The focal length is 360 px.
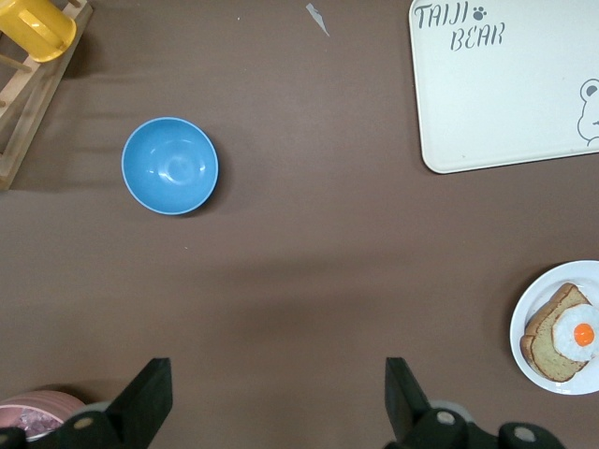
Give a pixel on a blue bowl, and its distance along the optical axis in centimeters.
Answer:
(169, 166), 55.0 centimeters

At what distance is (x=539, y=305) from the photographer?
0.577 meters

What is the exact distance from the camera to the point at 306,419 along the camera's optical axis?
0.607m

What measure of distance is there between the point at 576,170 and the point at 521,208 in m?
0.101

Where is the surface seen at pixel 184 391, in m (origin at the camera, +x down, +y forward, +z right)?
(0.271, 0.600, -0.196)

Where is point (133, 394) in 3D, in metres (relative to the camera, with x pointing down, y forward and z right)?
(0.056, 0.120, -0.057)

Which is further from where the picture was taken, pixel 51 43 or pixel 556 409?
pixel 556 409

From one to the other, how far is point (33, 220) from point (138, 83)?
272mm

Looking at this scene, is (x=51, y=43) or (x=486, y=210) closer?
(x=51, y=43)

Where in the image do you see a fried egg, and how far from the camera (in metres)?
(576, 335), 0.545 metres

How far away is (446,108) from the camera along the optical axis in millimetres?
550

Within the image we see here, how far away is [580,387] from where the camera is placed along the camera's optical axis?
57.9 centimetres

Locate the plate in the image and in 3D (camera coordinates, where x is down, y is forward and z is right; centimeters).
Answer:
(520, 325), at (15.5, 57.2, 34.7)

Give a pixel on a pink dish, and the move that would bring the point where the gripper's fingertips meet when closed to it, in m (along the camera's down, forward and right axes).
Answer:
(37, 414), offset (0.219, 0.380, -0.389)

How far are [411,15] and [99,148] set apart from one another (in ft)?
1.681

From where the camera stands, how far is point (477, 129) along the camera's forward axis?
0.553 m

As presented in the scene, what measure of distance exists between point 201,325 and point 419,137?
45.7 cm

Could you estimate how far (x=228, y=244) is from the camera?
57.3 centimetres

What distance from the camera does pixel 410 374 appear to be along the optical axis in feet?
0.434

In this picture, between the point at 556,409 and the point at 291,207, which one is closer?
the point at 291,207

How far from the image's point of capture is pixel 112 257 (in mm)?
574

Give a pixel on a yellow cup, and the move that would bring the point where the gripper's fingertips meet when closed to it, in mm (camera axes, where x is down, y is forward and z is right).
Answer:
[35, 26], offset (-310, 279, -318)

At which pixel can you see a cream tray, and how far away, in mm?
[505, 83], 546 mm
